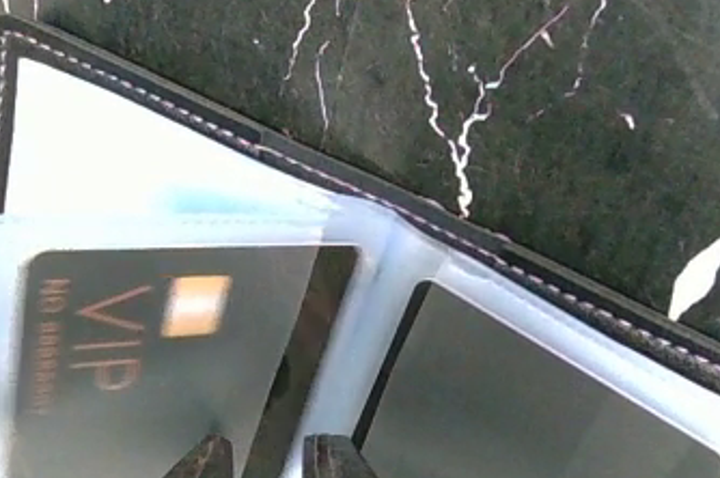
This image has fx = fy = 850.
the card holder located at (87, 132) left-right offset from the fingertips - left 0.034 meters
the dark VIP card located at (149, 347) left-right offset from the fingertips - left 0.017 meters
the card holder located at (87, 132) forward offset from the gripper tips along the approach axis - 0.054 meters
